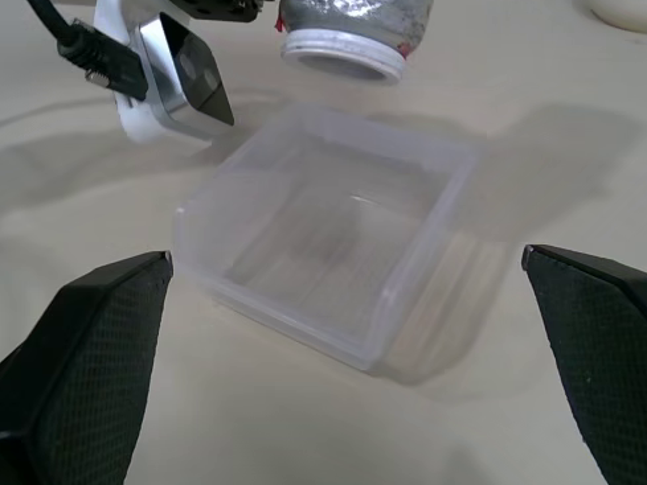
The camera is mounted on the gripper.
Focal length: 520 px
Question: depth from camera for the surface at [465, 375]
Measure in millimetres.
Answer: ~215 millimeters

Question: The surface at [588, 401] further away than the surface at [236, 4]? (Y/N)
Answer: N

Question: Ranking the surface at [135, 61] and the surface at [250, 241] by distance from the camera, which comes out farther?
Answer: the surface at [250, 241]

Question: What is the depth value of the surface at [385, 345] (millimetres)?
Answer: ~227 millimeters

